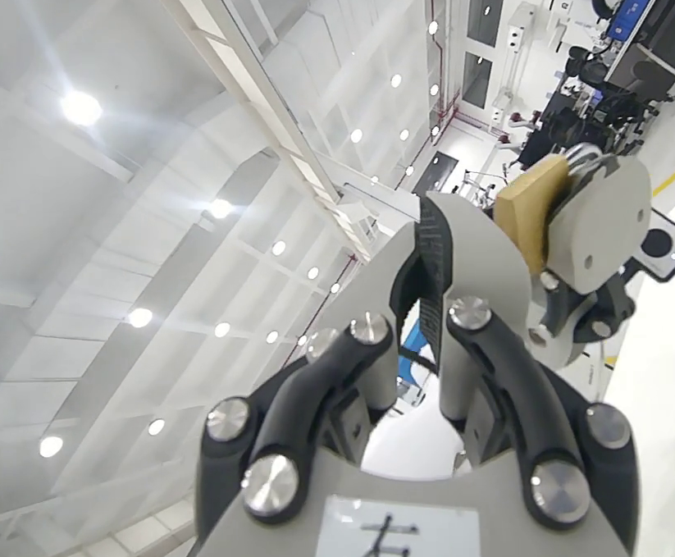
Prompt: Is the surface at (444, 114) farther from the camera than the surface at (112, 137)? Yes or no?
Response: yes

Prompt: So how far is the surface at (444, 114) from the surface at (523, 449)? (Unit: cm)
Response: 803 centimetres

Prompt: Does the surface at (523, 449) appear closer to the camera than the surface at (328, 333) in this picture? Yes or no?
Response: yes

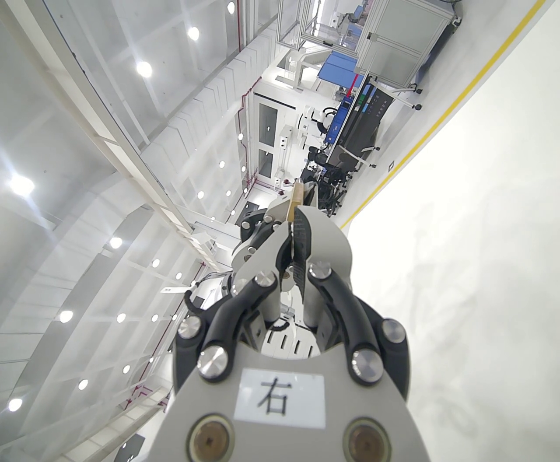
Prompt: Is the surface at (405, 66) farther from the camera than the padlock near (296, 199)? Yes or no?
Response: yes

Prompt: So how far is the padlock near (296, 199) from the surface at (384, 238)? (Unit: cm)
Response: 37 centimetres

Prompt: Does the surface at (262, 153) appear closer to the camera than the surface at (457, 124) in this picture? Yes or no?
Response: no

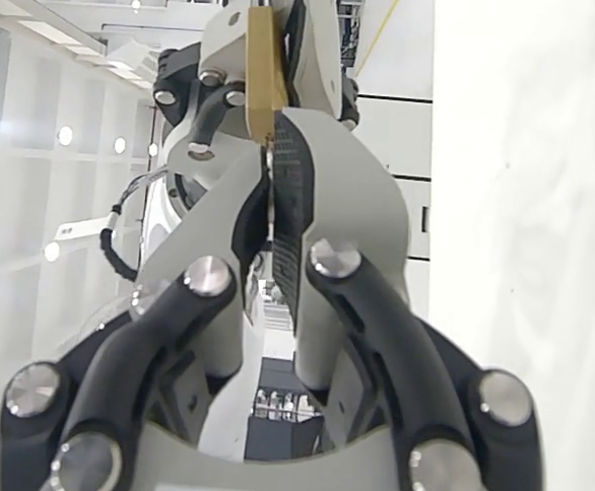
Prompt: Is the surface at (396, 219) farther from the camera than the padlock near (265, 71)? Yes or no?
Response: no

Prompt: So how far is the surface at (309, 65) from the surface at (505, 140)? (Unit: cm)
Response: 30 centimetres

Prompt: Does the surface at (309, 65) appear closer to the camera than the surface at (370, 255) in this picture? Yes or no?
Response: no

